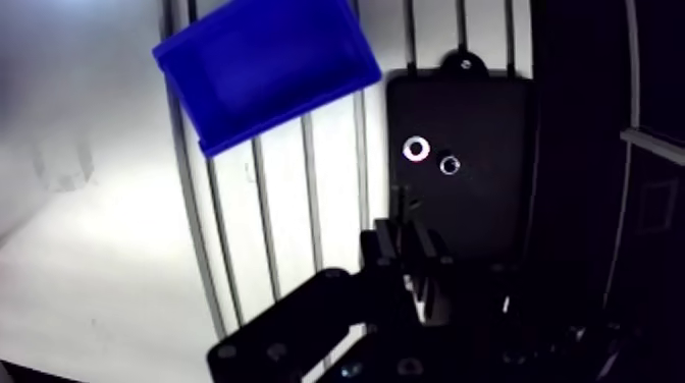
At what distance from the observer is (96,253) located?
16.32 inches

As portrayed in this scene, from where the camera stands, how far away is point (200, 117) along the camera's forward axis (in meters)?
0.33

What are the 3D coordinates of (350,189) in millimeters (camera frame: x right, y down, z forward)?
(22, -5, 383)

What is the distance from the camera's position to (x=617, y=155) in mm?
1302

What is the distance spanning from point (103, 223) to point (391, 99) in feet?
1.13

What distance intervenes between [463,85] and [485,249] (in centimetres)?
17.6

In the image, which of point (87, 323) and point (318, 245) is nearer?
point (318, 245)

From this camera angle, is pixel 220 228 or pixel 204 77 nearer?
pixel 204 77

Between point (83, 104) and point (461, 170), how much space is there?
1.307ft

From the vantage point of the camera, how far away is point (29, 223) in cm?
40.8

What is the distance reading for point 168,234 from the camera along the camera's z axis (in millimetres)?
401

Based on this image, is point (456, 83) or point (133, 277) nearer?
point (456, 83)

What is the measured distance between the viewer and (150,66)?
0.34 metres

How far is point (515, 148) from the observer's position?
355 mm

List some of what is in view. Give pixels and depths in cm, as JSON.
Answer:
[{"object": "black tray", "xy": [480, 204], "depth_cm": 37.7}, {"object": "blue bin", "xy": [262, 67], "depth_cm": 34.4}, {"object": "small nut", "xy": [450, 163], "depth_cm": 36.1}, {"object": "bright washer", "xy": [415, 149], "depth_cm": 36.0}]

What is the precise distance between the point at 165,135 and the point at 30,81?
0.654 ft

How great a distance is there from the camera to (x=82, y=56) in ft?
1.09

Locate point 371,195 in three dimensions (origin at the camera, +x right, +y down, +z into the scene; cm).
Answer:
(4.3, -0.1, 38.4)
